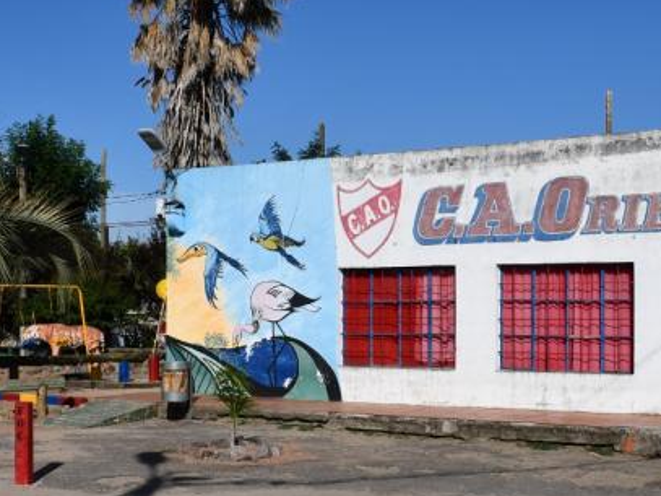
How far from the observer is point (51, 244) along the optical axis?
66.2 ft

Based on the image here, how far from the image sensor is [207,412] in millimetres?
19708

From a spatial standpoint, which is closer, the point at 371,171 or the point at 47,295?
the point at 371,171

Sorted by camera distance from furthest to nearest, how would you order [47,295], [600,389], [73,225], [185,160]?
[47,295] → [185,160] → [73,225] → [600,389]

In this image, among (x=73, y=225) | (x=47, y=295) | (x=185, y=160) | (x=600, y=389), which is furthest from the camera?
(x=47, y=295)

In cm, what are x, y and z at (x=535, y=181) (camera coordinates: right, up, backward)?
(308, 100, -1785)

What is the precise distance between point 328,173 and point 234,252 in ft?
7.41

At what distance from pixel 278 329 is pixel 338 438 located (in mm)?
3834

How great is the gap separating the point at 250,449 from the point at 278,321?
5.74m

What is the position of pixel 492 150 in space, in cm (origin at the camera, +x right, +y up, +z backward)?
(249, 149, -1825)

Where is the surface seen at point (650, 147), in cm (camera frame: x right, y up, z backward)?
(456, 144, -1682)

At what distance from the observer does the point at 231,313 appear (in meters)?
20.8

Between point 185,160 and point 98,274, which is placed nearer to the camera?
point 98,274

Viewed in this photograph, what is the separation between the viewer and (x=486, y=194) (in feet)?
60.0

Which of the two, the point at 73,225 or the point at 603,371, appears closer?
the point at 603,371

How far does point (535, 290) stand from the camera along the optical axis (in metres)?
17.9

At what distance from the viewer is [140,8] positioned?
1088 inches

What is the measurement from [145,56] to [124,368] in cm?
714

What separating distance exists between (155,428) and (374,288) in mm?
4144

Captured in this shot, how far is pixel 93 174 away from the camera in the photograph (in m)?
51.8

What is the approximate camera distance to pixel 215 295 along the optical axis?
21008mm

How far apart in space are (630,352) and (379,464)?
484 cm

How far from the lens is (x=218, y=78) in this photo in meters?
27.5
